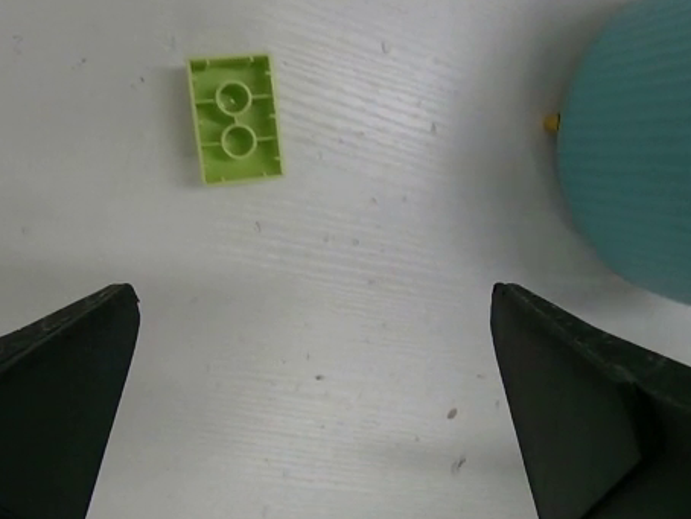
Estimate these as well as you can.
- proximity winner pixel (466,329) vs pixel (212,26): Pixel (212,26).
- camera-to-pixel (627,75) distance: 22.2 cm.
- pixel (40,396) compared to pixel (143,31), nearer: Pixel (40,396).
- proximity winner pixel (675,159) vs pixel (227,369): Pixel (675,159).
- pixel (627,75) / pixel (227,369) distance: 19.8 cm.
